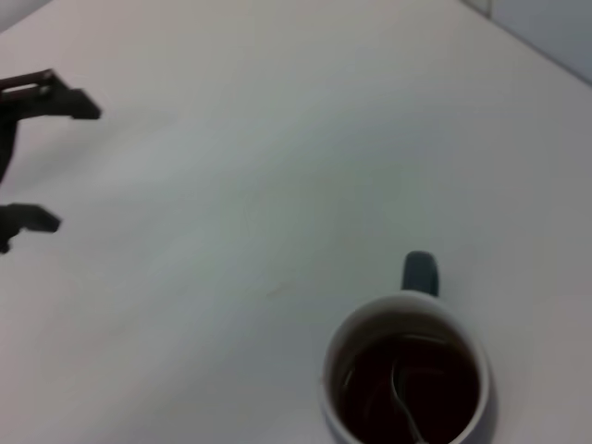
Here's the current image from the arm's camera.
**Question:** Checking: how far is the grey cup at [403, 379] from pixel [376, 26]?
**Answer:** around 31.0 cm

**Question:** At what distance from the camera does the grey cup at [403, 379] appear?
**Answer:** around 33.5 cm

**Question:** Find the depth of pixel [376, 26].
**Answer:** around 49.4 cm

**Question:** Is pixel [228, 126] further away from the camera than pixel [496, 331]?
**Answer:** yes

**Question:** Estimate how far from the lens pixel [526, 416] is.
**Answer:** around 31.6 cm

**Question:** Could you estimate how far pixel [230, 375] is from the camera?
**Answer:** around 37.1 cm

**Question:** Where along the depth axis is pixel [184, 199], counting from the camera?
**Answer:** around 45.4 cm

